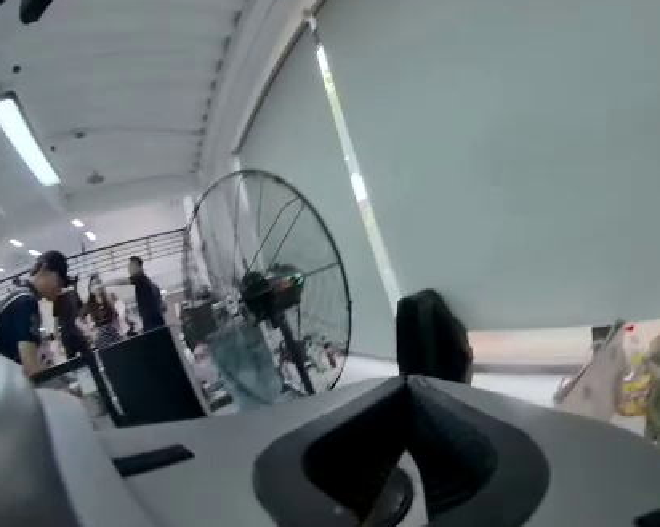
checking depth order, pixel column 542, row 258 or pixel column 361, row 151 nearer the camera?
pixel column 542, row 258

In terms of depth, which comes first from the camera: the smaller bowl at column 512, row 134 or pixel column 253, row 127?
not found

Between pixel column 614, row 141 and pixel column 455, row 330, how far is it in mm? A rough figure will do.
763

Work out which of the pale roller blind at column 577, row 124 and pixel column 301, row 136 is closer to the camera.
pale roller blind at column 577, row 124

